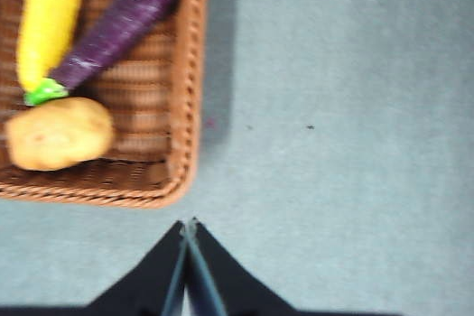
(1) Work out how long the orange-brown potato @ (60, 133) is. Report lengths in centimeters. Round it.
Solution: ~9 centimeters
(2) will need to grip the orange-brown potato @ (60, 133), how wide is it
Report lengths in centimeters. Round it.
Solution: ~6 centimeters
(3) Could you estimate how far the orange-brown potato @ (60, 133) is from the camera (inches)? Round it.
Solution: ~13 inches
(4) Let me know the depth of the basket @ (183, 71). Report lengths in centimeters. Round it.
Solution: ~32 centimeters
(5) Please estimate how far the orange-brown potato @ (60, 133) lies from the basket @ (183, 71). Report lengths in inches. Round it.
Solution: ~4 inches
